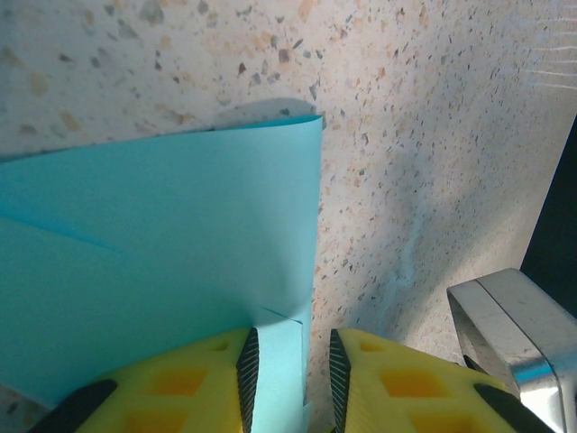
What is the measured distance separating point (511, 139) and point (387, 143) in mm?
177

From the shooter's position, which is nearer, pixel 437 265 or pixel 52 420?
pixel 52 420

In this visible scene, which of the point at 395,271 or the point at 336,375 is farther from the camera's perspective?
the point at 395,271

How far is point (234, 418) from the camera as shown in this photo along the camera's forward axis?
6.6 centimetres

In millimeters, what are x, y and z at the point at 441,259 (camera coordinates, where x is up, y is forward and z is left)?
(-26, 207, -90)

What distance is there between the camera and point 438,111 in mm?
140

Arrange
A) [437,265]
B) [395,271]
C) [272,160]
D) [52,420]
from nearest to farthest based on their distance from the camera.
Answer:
[52,420]
[272,160]
[395,271]
[437,265]

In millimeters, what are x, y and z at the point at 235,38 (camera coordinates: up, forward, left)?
(33, 65, 10)

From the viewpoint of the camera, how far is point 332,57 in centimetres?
8.6

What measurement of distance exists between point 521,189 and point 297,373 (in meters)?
0.32

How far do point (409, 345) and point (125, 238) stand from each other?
0.20 metres

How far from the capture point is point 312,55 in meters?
0.08

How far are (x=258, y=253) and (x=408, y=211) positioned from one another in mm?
87

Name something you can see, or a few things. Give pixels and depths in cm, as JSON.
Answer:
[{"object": "silver metal block", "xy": [505, 335], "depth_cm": 9.3}]

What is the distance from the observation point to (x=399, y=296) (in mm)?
174

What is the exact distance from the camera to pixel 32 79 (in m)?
0.05

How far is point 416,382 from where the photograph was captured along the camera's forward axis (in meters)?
0.07

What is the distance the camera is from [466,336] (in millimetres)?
119
